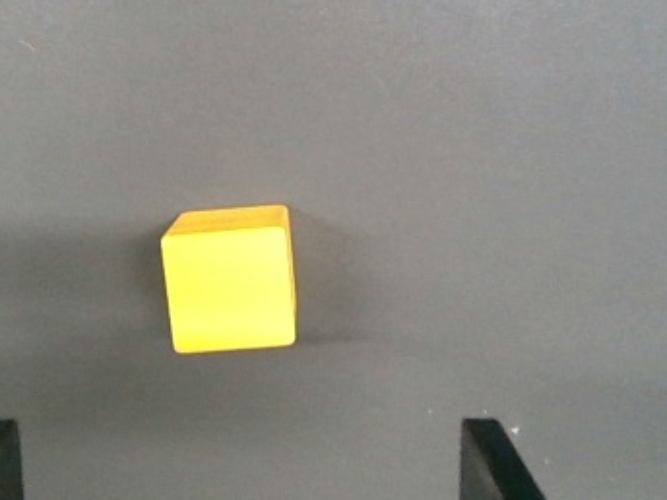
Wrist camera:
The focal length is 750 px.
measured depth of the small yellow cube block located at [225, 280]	0.299m
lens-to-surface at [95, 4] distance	0.318m
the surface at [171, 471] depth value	0.374m
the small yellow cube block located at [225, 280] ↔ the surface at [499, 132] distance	0.142m
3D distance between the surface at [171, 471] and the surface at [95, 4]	0.226m
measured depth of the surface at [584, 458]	0.384m
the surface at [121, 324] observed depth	0.354m
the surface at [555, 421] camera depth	0.379m
